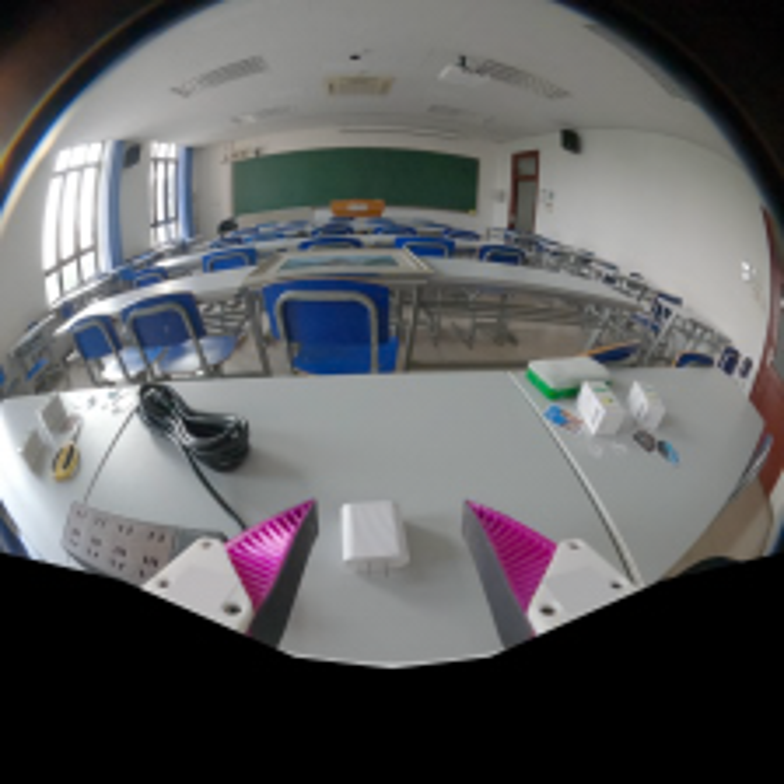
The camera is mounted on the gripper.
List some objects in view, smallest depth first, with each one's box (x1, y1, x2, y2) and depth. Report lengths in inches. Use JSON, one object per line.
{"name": "white power adapter", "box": [340, 500, 410, 570], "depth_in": 8.4}
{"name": "coiled black cable", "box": [136, 382, 248, 528], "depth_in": 10.3}
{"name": "small white box", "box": [578, 382, 626, 434], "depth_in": 13.2}
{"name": "small white box", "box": [626, 382, 665, 430], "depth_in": 13.7}
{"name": "blue chair", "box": [581, 340, 640, 364], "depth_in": 20.5}
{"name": "blue chair", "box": [122, 294, 238, 378], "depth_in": 33.4}
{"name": "blue chair", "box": [262, 280, 399, 374], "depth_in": 33.7}
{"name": "blue chair", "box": [133, 266, 168, 287], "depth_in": 54.1}
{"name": "blue chair", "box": [203, 248, 256, 273], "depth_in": 61.9}
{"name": "blue chair", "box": [396, 238, 455, 259], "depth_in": 65.7}
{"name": "green chalkboard", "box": [234, 147, 480, 214], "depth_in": 210.9}

